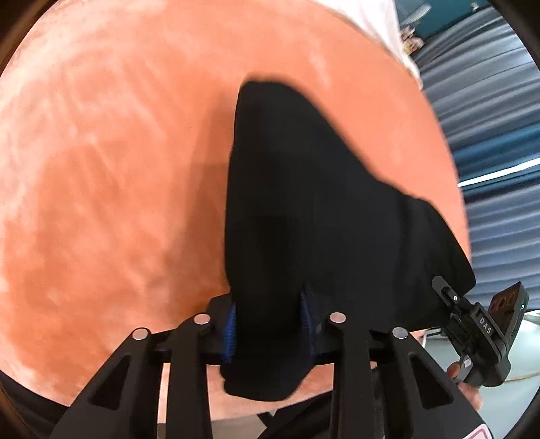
### I need the actual distance from point (107, 328) to point (164, 179), not the on-screen one.
Options: 248 millimetres | 127 millimetres
127 millimetres

### What's the camera depth reading for point (164, 179)?
Options: 96 millimetres | 148 millimetres
148 millimetres

### Depth of point (135, 127) from the viewer?
Options: 75 millimetres | 140 millimetres
140 millimetres

